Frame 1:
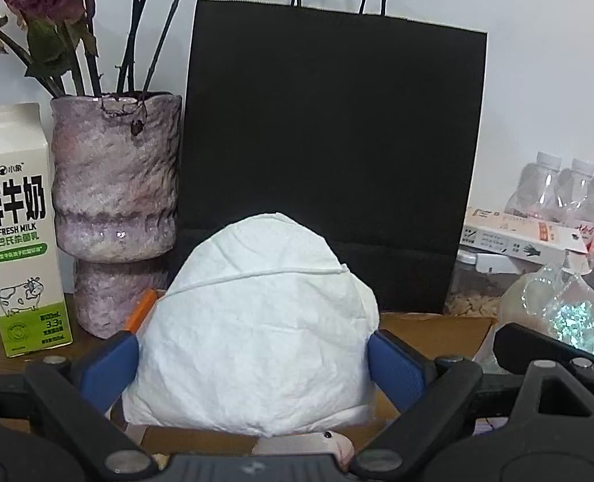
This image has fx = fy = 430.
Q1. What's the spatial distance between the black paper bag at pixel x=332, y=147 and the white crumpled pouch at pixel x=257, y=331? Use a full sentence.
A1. The distance of the black paper bag at pixel x=332, y=147 from the white crumpled pouch at pixel x=257, y=331 is about 24.4 centimeters.

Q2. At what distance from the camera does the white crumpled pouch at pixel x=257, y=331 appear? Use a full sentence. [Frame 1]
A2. Relative to the camera, the white crumpled pouch at pixel x=257, y=331 sits at a depth of 13.1 centimeters.

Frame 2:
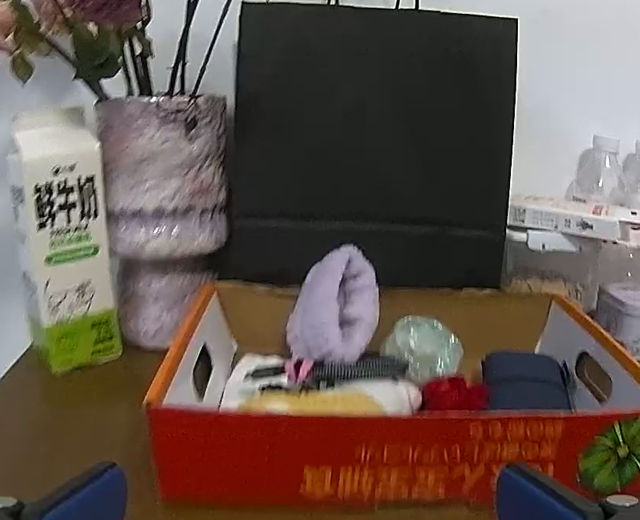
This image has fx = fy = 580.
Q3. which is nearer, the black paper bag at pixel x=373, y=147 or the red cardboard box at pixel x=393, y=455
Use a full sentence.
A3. Comparing the black paper bag at pixel x=373, y=147 and the red cardboard box at pixel x=393, y=455, the smaller distance from the camera belongs to the red cardboard box.

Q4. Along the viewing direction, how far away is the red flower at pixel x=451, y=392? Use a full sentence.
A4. The depth of the red flower at pixel x=451, y=392 is 39.3 centimeters.

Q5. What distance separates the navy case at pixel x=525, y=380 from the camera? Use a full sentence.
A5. The camera depth at the navy case at pixel x=525, y=380 is 42.0 centimeters.

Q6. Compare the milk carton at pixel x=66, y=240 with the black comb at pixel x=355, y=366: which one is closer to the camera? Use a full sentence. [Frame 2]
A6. Comparing how far the milk carton at pixel x=66, y=240 and the black comb at pixel x=355, y=366 are from the camera, the nearer is the black comb.

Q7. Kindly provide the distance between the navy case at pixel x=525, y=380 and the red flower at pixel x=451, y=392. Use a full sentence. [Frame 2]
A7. The real-world distance between the navy case at pixel x=525, y=380 and the red flower at pixel x=451, y=392 is approximately 7.1 centimeters.

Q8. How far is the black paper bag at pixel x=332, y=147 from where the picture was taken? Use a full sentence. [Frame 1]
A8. The distance from the camera to the black paper bag at pixel x=332, y=147 comes out to 34.7 centimeters.

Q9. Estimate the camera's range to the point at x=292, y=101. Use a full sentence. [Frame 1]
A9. The range from the camera to the point at x=292, y=101 is 33.6 centimeters.

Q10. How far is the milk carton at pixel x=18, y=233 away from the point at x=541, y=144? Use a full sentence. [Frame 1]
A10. The straight-line distance between the milk carton at pixel x=18, y=233 and the point at x=541, y=144 is 57.9 centimeters.

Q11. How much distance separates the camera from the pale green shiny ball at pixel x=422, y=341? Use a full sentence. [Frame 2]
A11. From the look of it, the pale green shiny ball at pixel x=422, y=341 is 44.3 centimeters from the camera.

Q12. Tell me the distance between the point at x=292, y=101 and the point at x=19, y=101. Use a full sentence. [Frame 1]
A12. In the real scene, the point at x=292, y=101 and the point at x=19, y=101 are separated by 34.0 centimeters, point to point.

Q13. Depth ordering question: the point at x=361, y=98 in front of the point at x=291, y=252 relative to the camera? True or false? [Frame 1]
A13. False.

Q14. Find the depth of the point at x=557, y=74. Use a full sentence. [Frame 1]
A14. Along the camera's viewing axis, the point at x=557, y=74 is 43.5 centimeters out.

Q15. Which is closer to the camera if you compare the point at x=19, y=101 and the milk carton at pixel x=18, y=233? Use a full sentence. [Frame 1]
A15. Comparing how far the point at x=19, y=101 and the milk carton at pixel x=18, y=233 are from the camera, the nearer is the milk carton at pixel x=18, y=233.

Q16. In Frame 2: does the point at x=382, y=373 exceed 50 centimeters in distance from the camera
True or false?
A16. False.

